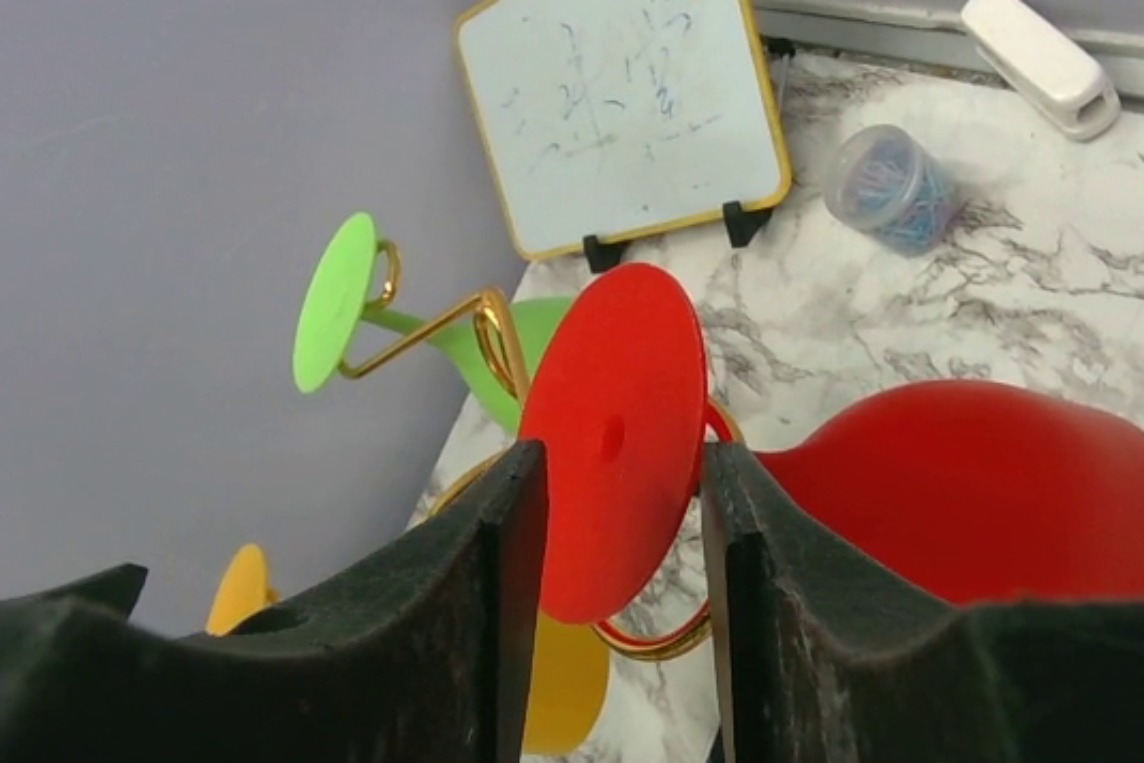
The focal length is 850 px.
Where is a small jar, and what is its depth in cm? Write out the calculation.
Position in the image: (888, 191)
Opposite edges: (835, 157), (952, 218)
Span in pixels = √((952 − 835)² + (218 − 157)²) = 132 px
Physical span ≈ 7.4 cm
Distance from the camera = focal length × physical span ÷ span in pixels = 850 × 7.4 ÷ 132 = 47.7 cm
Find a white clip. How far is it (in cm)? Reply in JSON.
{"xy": [1023, 45], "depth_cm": 43.5}
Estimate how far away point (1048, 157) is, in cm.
44.8
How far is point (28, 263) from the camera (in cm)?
60.9
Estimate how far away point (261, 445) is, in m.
0.756
